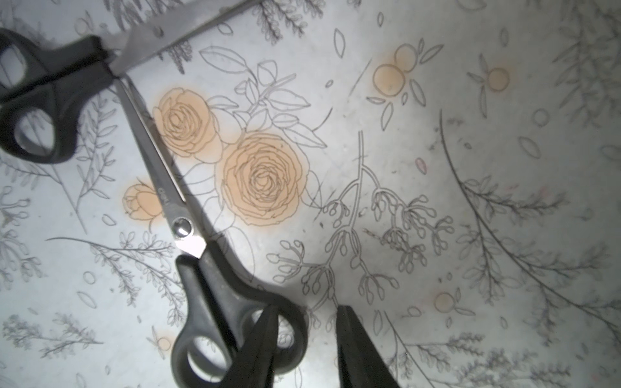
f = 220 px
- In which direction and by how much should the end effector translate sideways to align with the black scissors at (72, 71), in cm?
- It comes to 9.8 cm left.
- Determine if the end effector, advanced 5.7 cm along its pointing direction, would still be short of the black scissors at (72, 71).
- No
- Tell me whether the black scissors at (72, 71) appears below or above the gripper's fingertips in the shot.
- In the shot, the black scissors at (72, 71) is above the gripper's fingertips.
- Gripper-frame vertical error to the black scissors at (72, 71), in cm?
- The gripper should go 9.0 cm up.
